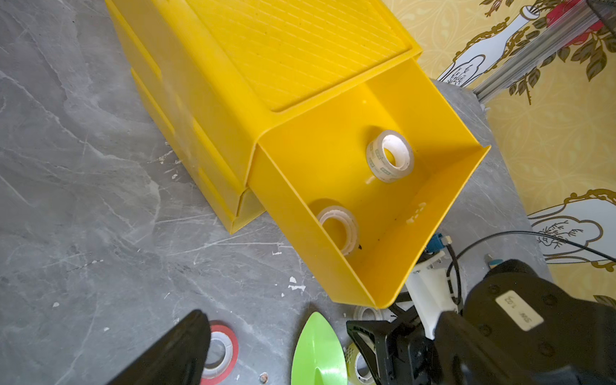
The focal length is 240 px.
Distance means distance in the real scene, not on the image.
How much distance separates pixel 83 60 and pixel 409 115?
1.415 feet

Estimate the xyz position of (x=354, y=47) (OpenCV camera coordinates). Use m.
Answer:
(0.037, -0.106, 0.185)

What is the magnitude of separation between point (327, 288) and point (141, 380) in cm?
11.9

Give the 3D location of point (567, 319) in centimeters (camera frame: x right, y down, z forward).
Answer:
(13.5, 6.2, 11.9)

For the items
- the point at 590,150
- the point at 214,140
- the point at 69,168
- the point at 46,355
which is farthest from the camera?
the point at 590,150

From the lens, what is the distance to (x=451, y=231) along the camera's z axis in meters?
0.457

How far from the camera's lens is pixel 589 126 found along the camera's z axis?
515mm

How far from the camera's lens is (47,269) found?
252 millimetres

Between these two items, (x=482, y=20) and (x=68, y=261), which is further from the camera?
(x=482, y=20)

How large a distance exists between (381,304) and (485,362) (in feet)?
0.207

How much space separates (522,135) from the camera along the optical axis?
635 millimetres

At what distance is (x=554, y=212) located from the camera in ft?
1.867

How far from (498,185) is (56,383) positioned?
2.564 feet

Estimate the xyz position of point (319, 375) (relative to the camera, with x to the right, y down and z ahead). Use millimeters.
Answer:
(14, 208, 294)

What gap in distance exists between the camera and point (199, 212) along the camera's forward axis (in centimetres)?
31.7

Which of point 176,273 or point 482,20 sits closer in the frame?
point 176,273

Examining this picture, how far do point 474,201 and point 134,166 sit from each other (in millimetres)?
617

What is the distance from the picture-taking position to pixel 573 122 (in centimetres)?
53.8

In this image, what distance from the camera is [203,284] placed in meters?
0.290

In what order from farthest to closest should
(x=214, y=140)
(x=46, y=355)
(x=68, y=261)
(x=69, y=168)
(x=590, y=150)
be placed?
(x=590, y=150) > (x=69, y=168) > (x=68, y=261) > (x=46, y=355) > (x=214, y=140)

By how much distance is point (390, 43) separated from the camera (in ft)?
0.671

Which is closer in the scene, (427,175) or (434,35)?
(427,175)

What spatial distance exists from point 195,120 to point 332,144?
117 mm
